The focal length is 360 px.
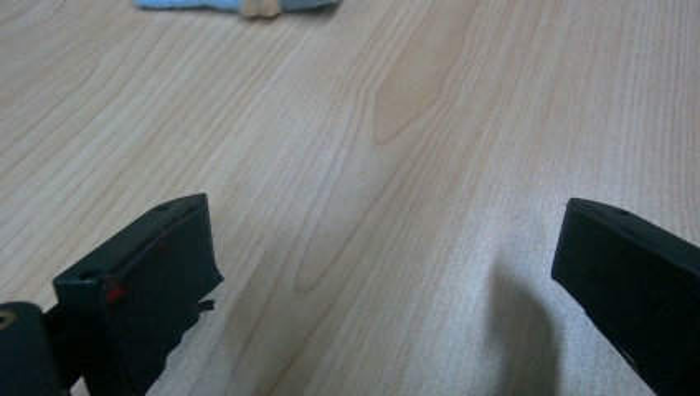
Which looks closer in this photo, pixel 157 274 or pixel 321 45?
pixel 157 274

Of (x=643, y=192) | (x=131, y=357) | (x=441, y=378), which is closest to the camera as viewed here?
(x=131, y=357)

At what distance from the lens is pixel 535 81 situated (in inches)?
5.59

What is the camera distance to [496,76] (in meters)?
0.144

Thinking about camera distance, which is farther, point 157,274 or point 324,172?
point 324,172

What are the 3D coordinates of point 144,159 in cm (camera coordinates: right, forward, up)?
(-7.5, 13.0, 1.4)

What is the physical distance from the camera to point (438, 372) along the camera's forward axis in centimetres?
9.3

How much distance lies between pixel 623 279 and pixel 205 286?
0.287ft

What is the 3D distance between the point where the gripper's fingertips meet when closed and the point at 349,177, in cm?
2.0

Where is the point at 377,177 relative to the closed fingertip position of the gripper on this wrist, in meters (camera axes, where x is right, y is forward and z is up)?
(0.000, 0.009, 0.015)

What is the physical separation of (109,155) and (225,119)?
4.4 centimetres

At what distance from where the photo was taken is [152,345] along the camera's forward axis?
0.216 feet

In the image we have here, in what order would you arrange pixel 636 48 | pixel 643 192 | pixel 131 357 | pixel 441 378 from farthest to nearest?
pixel 636 48
pixel 643 192
pixel 441 378
pixel 131 357

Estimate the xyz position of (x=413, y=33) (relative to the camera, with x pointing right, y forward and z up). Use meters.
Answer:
(0.028, 0.159, 0.073)

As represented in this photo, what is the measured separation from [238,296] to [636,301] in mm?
95

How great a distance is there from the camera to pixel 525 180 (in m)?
0.120

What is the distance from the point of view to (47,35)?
0.168 meters

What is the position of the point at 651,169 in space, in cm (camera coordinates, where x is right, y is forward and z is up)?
(10.2, 12.1, 1.0)

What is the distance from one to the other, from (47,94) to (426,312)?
0.173 m

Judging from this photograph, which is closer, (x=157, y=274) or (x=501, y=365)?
(x=157, y=274)

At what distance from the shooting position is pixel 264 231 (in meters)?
0.114

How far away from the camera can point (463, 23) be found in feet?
0.527

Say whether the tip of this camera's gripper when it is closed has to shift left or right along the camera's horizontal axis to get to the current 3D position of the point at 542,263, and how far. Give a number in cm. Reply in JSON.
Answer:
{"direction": "right", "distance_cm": 4.8}

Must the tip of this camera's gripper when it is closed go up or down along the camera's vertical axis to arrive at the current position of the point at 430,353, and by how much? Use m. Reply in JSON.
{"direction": "down", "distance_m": 0.034}

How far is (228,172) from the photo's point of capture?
0.126m

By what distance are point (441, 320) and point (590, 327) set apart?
1.59 inches

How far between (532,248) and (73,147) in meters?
0.166
